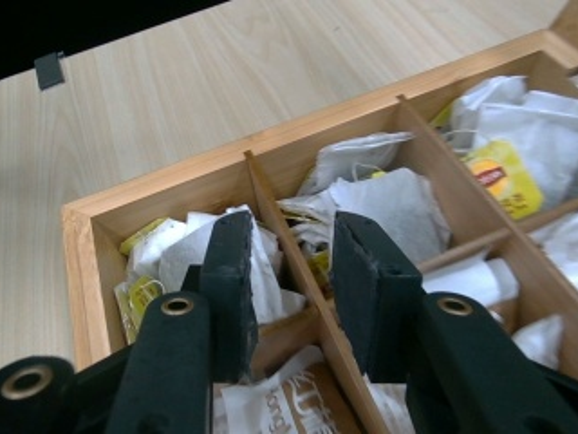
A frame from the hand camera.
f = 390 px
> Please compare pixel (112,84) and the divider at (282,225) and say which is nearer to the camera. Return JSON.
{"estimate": "divider at (282,225)"}
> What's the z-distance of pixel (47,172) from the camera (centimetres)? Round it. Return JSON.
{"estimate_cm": 26}
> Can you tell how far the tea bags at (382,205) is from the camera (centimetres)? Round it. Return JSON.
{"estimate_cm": 14}
